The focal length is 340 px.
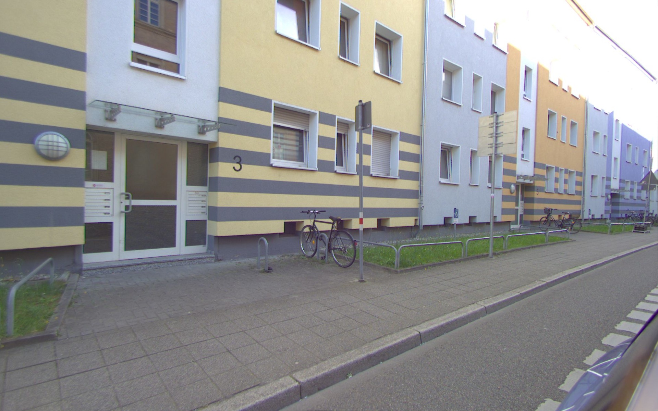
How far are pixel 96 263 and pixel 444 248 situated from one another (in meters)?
7.46

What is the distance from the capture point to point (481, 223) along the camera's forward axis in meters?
13.6

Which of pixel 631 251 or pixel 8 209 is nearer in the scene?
pixel 8 209

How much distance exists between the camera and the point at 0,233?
4.55 meters

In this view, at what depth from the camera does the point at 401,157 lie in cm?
1031

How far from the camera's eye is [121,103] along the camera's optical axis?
547cm

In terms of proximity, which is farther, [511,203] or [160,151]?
[511,203]

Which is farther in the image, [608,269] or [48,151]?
[608,269]

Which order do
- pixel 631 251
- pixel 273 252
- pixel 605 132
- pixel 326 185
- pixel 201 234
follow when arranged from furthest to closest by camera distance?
pixel 605 132 > pixel 631 251 > pixel 326 185 > pixel 273 252 > pixel 201 234

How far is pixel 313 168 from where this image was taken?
805 centimetres

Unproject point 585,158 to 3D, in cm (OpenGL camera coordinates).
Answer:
(1592, 257, -2077)

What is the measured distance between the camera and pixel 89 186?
5530mm

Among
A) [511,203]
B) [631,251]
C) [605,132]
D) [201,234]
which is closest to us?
[201,234]

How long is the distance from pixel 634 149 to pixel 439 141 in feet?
82.8

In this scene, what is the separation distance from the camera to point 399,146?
10.2 meters

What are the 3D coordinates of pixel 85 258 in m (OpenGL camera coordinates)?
(-3.90, -0.90, -5.54)

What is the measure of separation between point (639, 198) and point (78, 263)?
120ft

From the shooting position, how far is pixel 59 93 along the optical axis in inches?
193

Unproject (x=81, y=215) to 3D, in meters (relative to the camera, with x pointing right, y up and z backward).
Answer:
(-3.64, -0.20, -5.10)

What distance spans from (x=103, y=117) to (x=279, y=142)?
3567 millimetres

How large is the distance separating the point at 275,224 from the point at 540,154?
49.6 feet

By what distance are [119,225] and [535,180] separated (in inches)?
691

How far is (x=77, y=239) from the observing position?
5.09m
